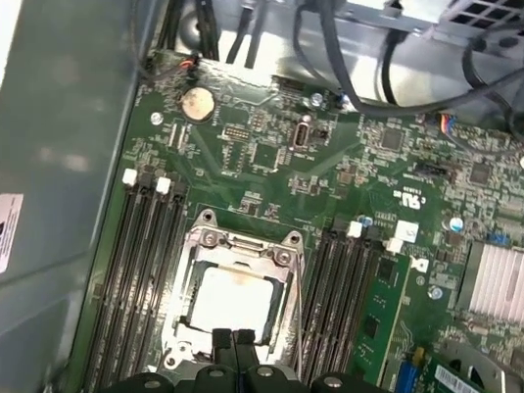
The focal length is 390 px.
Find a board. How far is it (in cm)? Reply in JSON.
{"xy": [386, 174], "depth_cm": 24.1}
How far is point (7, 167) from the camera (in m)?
0.128
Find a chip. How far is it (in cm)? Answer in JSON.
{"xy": [393, 137], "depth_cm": 24.1}
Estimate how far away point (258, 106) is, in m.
0.244
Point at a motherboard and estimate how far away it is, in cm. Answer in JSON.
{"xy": [266, 202], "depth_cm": 24.3}
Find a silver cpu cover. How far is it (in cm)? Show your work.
Location: (236, 279)
Edges: (174, 285), (295, 313)
Size in the image = √((295 − 174)² + (313 − 285)²) = 124 px
Physical size ≈ 7.7 cm
Depth = focal length × physical size / size in the image = 390 × 7.7 / 124 = 24.2 cm
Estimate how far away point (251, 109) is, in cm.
24.4
